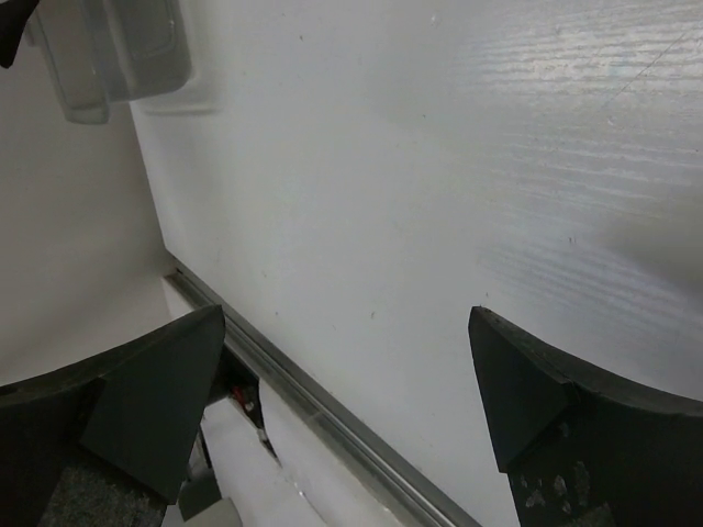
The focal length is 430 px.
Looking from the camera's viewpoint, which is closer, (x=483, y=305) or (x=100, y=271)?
(x=483, y=305)

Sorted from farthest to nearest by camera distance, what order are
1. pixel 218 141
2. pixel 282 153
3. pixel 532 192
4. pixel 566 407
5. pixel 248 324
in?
pixel 248 324 → pixel 218 141 → pixel 282 153 → pixel 532 192 → pixel 566 407

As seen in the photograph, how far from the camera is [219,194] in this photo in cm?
45.2

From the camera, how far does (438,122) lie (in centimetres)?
19.7

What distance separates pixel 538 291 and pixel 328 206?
154 mm

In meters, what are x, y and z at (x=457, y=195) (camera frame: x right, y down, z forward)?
(0.045, -0.030, 0.202)

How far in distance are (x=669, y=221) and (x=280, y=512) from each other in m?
0.679

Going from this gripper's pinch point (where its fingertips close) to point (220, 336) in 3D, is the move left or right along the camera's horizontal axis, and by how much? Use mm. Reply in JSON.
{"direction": "left", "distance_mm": 42}

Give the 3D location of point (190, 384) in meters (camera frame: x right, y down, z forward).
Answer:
(-0.048, 0.035, 0.121)

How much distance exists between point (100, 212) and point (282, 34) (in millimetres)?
575

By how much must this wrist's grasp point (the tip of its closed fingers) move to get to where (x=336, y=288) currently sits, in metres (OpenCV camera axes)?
(-0.012, 0.001, 0.166)

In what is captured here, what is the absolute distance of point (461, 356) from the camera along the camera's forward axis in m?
0.231

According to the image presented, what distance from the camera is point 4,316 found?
2.167 feet

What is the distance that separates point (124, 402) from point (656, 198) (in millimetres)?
160

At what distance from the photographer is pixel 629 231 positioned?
0.146 metres

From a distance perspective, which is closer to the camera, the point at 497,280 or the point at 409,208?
the point at 497,280

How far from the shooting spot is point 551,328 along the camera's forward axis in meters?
0.182

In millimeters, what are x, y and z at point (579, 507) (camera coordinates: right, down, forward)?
(39, 44, 76)

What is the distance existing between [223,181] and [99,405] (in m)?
0.376

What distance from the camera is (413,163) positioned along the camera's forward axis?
0.217 metres

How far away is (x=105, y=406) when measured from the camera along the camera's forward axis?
0.082 m

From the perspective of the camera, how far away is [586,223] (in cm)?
15.8

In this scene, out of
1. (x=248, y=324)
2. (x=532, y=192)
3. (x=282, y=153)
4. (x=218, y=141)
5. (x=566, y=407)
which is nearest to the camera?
(x=566, y=407)

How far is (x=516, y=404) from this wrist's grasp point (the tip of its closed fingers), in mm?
65

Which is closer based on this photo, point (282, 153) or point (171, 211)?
point (282, 153)

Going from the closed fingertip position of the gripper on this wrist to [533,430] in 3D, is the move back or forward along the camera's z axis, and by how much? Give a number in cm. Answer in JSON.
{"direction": "back", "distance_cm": 5.5}

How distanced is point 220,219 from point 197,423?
37.3 cm
